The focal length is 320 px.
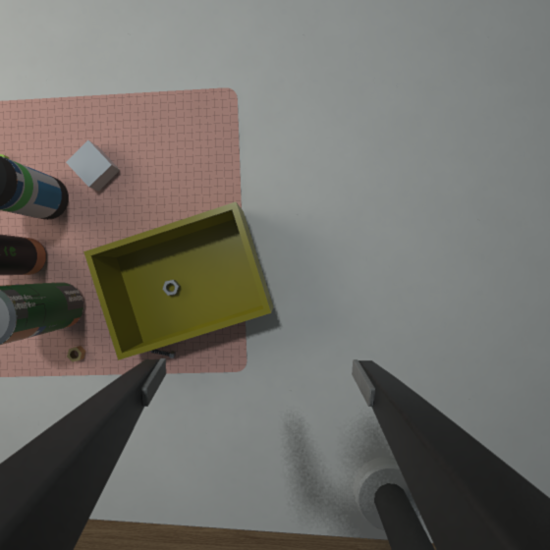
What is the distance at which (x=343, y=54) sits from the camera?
44.0 centimetres

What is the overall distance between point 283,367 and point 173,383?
159mm

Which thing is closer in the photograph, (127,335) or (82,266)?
(127,335)

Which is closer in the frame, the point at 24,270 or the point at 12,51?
the point at 24,270

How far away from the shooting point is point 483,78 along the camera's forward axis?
433 millimetres

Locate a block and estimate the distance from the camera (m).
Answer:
(92,166), 0.434 m

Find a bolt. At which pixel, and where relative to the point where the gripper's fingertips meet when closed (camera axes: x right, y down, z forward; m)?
(162,353), offset (-0.152, 0.071, 0.314)

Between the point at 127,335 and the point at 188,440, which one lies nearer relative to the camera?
the point at 127,335

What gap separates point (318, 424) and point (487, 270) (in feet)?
1.035

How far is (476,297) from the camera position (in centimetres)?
43.8

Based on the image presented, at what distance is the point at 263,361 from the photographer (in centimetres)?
45.2

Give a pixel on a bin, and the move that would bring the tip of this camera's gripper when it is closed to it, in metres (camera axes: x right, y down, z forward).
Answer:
[188,261], offset (-0.116, -0.057, 0.314)

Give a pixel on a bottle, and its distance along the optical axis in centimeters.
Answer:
(30, 192), 39.2 centimeters

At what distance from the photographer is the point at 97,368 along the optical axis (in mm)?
461

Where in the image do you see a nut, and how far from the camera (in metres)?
[167,287], 0.447 metres

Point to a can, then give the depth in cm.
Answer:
[37, 309], 37.2 cm

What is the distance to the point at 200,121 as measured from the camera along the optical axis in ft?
1.474

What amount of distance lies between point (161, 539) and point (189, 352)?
1213 mm

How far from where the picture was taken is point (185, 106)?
1.476 ft

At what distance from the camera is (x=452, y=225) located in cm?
43.8

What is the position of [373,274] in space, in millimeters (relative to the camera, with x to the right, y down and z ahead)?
(137, -1, 444)

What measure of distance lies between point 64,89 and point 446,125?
538 mm

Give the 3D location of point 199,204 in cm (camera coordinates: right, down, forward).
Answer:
(-10.6, -9.9, 45.1)
